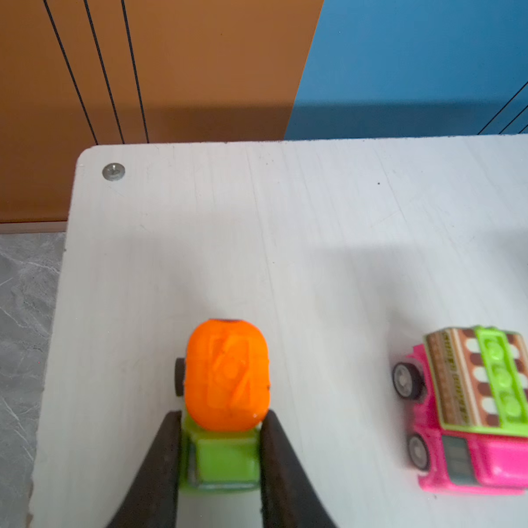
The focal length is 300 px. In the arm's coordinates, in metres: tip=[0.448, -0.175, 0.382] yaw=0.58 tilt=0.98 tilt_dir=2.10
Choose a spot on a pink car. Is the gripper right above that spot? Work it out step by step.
Pink car: pixel (470, 463)
Going straight down, the gripper lands at: (218, 429)
Error right in the picture ≈ 0.076 m
Error up in the picture ≈ -0.009 m
Picture right, in the arm's axes = (cos(yaw), sin(yaw)) = (cos(0.58), sin(0.58)) = (0.836, 0.548)
Picture up, in the arm's axes = (-sin(yaw), cos(yaw)) = (-0.548, 0.836)
Move = error right · picture right + error up · picture up = 0.076 · (0.836, 0.548) + (-0.009) · (-0.548, 0.836) = (0.068, 0.034) m
Goal = tip + move = (0.448, -0.175) + (0.068, 0.034) = (0.516, -0.141) m
Distance to move = √(0.068² + 0.034²) = 0.076 m
Lined up (within 0.02 m)? 0.076 ≥ 0.02, so no
